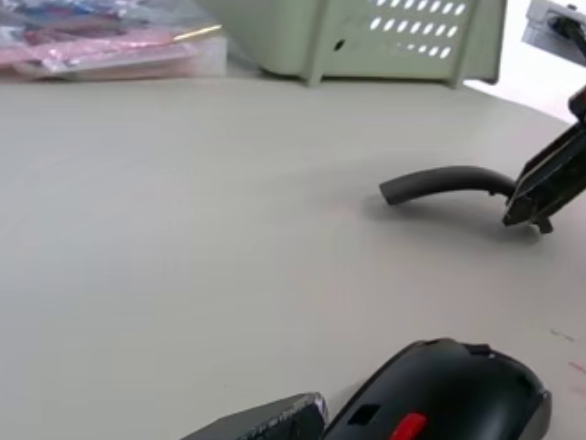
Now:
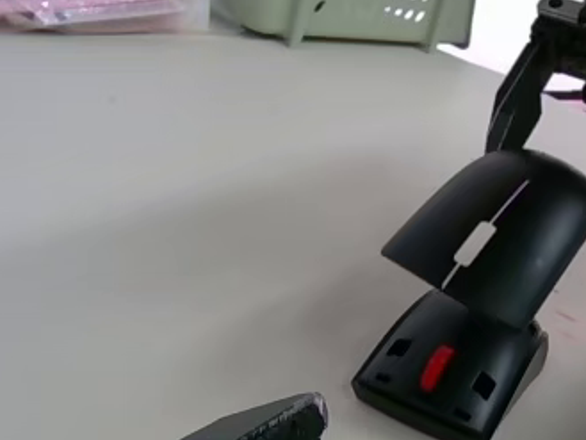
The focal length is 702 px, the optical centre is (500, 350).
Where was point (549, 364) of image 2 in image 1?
[553, 429]
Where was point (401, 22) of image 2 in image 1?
[425, 59]
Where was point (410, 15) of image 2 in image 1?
[435, 51]
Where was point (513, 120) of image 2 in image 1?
moved
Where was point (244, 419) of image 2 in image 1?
on the gripper
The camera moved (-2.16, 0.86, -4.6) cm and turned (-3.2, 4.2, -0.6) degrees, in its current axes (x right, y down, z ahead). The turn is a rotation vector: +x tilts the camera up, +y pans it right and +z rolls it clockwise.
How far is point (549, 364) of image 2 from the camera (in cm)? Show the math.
Match in image 1: (553, 429)
Lens distortion: small
Without the rotation = (553, 429) rotated by (3.2, -4.2, 0.6) degrees = (501, 390)
Shift in x = 501 - 549 = -48 px
Pixels from centre = 501 - 500 = 1 px
Depth = (focal length × move right - pixels from centre × move ahead) / shift = (702 × (-2.16) - 1 × (-4.6)) / (-48) = (-1516.32 - (-4.6)) / (-48) = -1511.72 / (-48) = 31.5 cm
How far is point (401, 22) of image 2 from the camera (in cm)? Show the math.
Match in image 1: (425, 59)
Lens distortion: too large to triangulate
Depth by eye ≈ 78.1 cm
